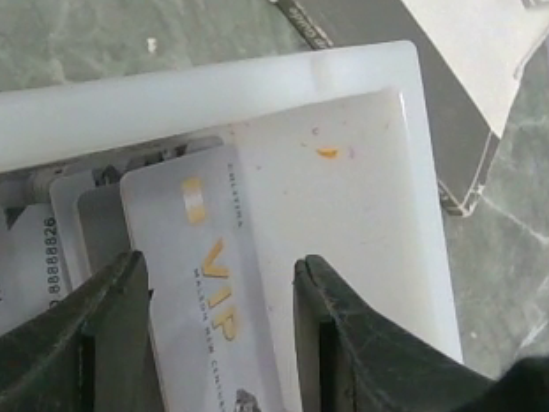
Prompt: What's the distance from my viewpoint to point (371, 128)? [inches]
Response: 6 inches

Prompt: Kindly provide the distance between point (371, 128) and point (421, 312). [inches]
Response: 2 inches

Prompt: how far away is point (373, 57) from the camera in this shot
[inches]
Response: 6 inches

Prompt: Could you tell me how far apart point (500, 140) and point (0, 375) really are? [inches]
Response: 12 inches

